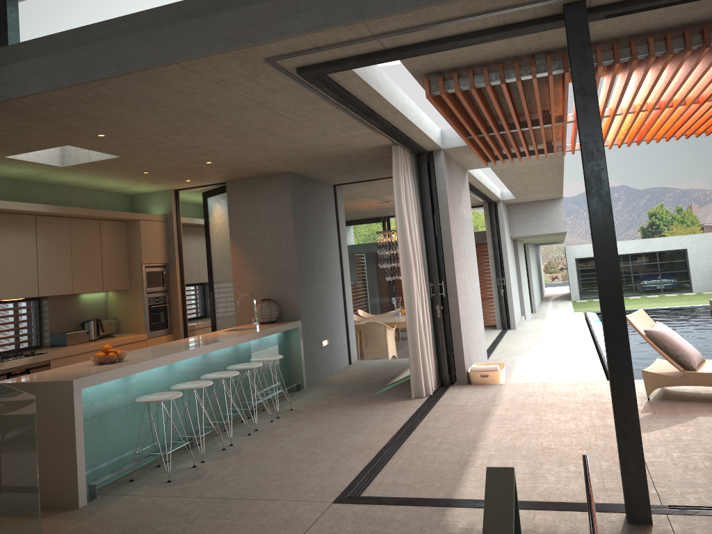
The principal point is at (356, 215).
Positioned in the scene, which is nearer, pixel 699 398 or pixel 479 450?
pixel 479 450

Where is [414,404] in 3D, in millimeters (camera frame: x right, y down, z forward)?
(634, 2061, 6705)

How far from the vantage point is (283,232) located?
335 inches

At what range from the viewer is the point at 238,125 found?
5750mm

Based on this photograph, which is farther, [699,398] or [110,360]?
[699,398]

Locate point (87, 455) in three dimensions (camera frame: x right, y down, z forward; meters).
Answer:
(-2.06, 1.84, 4.72)

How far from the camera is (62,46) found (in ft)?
15.3

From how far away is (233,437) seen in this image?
5.97m

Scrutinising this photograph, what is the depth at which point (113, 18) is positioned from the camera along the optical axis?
452 centimetres

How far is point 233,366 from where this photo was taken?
647 cm

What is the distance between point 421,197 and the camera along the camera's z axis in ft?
26.1

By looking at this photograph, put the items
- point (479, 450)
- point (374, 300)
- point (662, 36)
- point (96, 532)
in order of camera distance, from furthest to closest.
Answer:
point (374, 300)
point (479, 450)
point (662, 36)
point (96, 532)

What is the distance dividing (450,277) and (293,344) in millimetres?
2310

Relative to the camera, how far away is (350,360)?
998cm

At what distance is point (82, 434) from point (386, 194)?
8396 mm

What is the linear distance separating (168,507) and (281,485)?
2.58ft

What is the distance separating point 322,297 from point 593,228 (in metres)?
6.11

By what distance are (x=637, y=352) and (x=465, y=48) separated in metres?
8.35

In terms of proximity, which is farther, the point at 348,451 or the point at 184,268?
the point at 184,268

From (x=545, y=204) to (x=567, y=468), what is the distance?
1305 cm

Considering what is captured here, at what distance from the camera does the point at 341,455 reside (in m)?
5.07

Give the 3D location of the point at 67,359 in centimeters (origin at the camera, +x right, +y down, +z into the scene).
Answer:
(-331, 166, 705)

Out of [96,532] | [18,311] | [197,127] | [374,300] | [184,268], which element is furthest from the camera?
[374,300]
